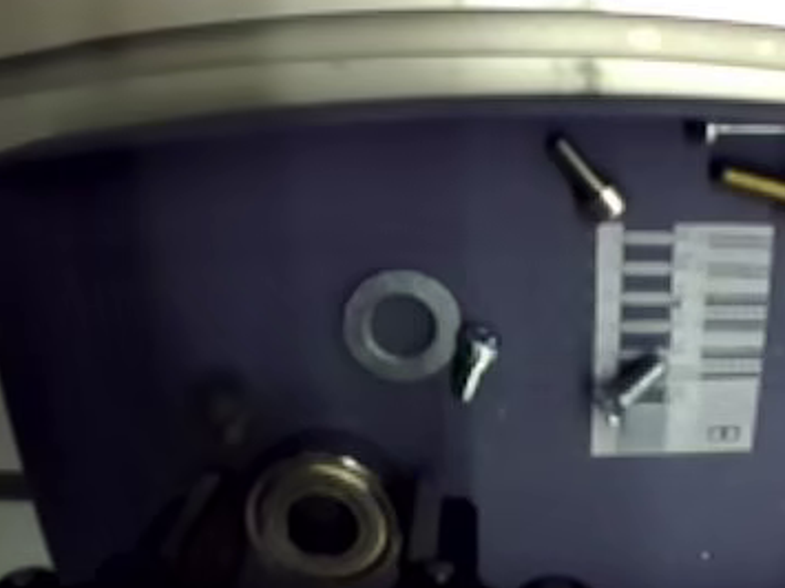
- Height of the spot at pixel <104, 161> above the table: 0 millimetres
